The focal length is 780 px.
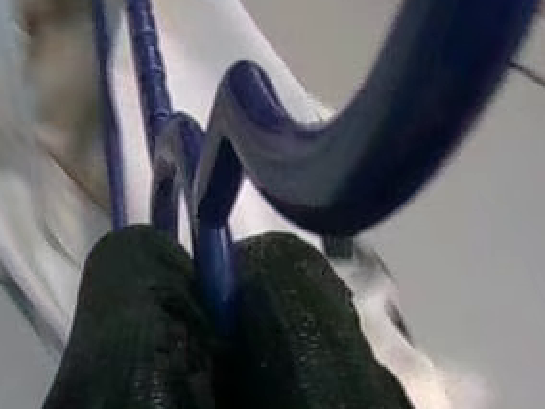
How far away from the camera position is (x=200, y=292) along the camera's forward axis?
0.258 feet

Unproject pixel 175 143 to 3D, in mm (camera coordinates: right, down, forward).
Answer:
(-15, -9, 114)

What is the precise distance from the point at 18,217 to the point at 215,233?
0.223m

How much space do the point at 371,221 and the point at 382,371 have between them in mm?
17

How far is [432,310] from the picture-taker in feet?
1.426

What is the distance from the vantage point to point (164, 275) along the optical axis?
78 mm

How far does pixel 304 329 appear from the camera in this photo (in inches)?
2.77

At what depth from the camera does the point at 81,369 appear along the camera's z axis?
0.066 metres

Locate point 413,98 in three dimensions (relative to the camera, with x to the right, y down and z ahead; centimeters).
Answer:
(0.9, -0.7, 5.4)

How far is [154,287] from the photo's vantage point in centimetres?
7.6

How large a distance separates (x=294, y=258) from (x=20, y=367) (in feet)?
0.730

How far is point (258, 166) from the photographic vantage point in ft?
0.211

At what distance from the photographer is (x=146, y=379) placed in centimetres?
6.3

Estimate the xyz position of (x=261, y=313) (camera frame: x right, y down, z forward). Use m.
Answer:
(-0.001, 0.010, 0.073)

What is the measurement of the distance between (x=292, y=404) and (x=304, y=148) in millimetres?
21

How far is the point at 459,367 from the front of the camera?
41.1cm
